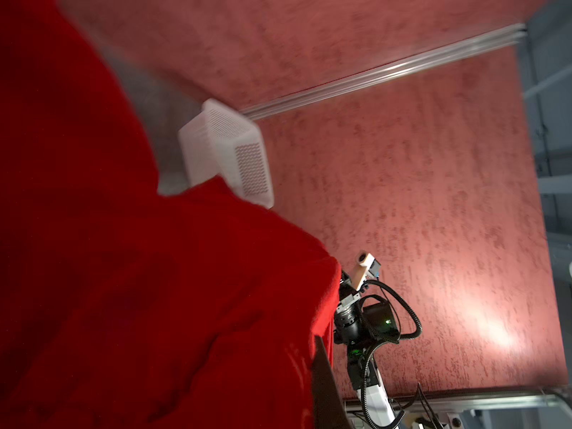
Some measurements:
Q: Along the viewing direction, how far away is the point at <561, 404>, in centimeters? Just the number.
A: 64.8
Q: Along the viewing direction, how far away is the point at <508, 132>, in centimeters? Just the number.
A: 67.9
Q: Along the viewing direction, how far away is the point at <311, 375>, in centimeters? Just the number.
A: 7.3
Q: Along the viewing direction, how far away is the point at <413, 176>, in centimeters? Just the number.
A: 75.5
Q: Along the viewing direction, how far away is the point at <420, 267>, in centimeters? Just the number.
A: 76.7
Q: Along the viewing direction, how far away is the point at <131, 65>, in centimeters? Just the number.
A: 49.7
